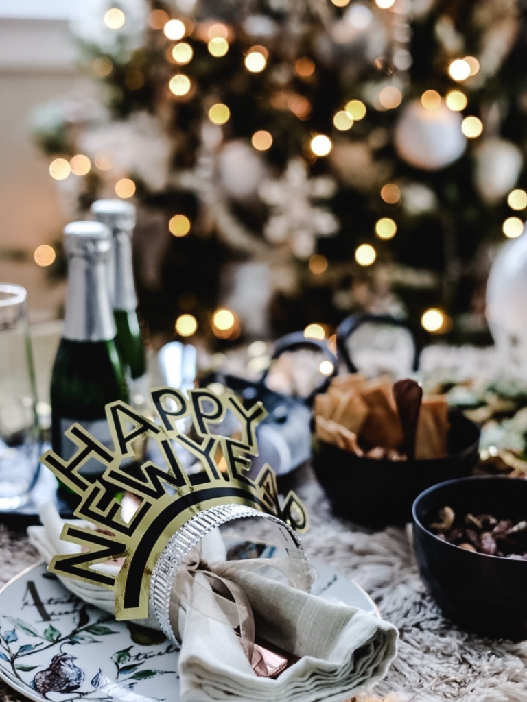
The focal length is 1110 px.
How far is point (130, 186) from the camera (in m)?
1.721
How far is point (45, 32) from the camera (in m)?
2.078
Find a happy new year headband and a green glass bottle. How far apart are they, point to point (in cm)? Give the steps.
Happy new year headband: at (160, 487), depth ≈ 73.1 cm
Green glass bottle: at (86, 344), depth ≈ 95.9 cm
Gap across the image ≈ 12.7 cm
Depth gap = 95.9 - 73.1 = 22.8 cm
Total distance = √(gap across the image² + depth gap²) = √(12.7² + 22.8²) = 26.1 cm
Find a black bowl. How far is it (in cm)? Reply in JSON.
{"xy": [390, 478], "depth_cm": 88.5}
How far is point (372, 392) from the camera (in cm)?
94.5
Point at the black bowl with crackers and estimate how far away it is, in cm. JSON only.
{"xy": [385, 448], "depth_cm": 93.3}
